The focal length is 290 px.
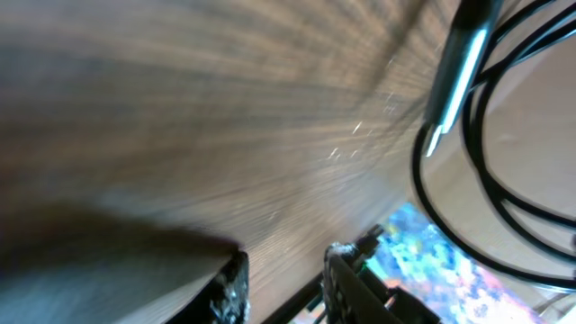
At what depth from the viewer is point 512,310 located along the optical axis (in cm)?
84.3

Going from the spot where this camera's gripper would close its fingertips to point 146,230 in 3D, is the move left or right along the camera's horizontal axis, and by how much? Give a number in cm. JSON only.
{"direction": "left", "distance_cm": 2.4}

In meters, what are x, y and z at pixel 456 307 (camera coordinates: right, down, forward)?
(0.542, 0.467, 0.935)

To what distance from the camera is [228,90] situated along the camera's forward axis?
4.1cm

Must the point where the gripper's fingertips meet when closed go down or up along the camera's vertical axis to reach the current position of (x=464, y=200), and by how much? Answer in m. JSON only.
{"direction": "down", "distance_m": 0.078}

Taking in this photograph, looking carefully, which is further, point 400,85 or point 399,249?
point 399,249

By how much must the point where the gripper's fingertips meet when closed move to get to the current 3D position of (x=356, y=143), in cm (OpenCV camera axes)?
(2.5, -4.0, 0.8)

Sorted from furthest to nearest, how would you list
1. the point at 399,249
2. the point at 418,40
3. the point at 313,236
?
1. the point at 399,249
2. the point at 313,236
3. the point at 418,40

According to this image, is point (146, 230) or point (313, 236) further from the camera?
point (313, 236)

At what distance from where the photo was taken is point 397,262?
1038 millimetres

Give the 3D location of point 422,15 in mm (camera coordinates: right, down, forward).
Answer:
(31, -34, 67)

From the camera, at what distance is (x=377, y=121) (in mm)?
102

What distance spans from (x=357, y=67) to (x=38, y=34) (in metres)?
0.054

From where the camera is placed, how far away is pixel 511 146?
783mm

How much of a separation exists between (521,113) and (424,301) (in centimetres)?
66.3

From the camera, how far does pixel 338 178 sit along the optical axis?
12.1 cm

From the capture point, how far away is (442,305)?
3.151ft

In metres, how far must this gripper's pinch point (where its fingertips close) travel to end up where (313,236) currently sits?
0.082

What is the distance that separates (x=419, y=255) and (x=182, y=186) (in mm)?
1089

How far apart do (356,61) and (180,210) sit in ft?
0.151

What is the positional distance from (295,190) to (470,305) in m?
1.089

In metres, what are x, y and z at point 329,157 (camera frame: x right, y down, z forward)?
(0.013, -0.002, 0.094)

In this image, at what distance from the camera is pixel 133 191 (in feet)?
0.137

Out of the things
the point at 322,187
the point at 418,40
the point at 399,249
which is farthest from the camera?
the point at 399,249

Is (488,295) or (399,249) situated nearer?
(488,295)

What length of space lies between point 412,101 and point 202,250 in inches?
3.70

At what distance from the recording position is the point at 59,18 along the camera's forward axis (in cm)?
2.3
